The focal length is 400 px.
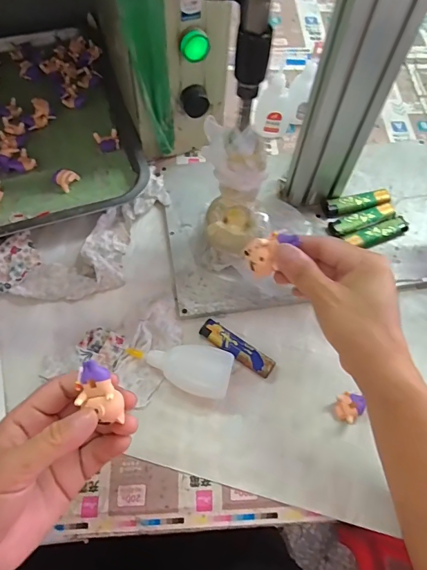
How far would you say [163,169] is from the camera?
49.5 centimetres

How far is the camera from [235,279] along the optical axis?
0.428m

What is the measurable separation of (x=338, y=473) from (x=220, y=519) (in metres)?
0.110

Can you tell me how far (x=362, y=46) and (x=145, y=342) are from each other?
313 millimetres

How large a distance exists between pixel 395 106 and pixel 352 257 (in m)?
0.387

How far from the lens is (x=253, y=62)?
9.90 inches

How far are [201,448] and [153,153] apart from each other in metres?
0.350

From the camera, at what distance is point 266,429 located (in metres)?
0.372

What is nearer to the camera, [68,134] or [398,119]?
[68,134]

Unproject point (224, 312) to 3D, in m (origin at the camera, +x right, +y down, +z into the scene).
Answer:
(0.012, 0.028, 0.415)

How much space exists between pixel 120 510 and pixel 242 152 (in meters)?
0.309

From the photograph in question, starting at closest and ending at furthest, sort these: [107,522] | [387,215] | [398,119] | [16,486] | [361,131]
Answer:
[16,486]
[107,522]
[361,131]
[387,215]
[398,119]

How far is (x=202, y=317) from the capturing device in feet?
1.354

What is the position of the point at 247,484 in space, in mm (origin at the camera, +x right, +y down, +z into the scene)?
(29, 174, 352)

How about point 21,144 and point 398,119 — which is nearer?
point 21,144

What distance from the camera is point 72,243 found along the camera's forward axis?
0.452m

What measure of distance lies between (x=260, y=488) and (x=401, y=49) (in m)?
0.379

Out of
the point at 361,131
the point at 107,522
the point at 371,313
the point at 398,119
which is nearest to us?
the point at 371,313

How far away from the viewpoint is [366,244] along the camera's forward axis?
1.463 feet

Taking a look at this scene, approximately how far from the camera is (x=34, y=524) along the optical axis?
264 millimetres

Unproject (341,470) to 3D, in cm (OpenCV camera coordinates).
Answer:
(11.4, 16.4, 35.7)

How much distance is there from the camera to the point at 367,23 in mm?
295
